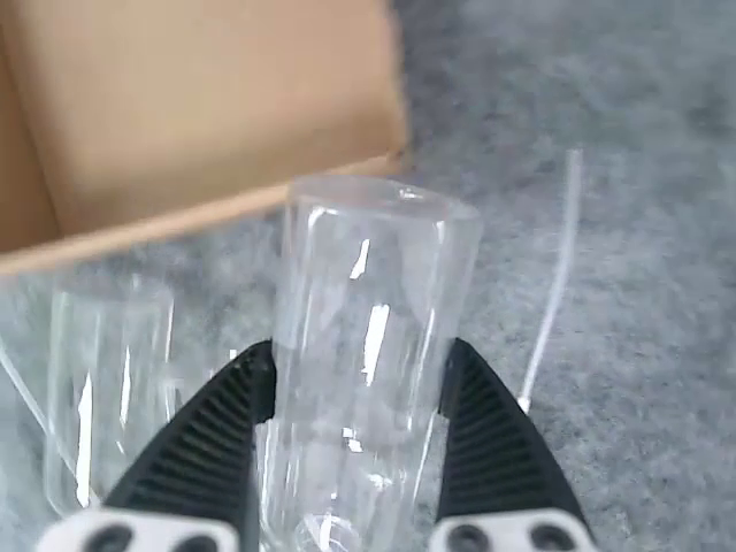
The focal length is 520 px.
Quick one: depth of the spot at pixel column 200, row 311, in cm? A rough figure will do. 22 cm.
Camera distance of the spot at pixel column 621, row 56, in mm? Approximately 179 mm.
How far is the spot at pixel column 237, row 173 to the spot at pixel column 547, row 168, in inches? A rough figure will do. They're about 5 in apart.
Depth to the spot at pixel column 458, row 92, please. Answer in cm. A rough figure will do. It's roughly 19 cm from the lens.
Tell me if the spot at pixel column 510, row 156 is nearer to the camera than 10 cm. no
